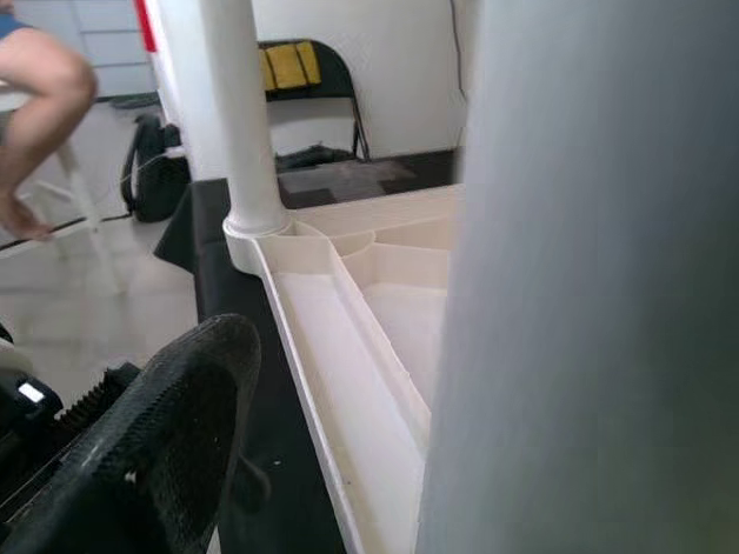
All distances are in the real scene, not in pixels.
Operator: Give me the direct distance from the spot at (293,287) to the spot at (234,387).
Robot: 259 mm
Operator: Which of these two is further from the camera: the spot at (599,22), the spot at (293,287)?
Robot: The spot at (293,287)
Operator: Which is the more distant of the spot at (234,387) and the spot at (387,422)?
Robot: The spot at (387,422)
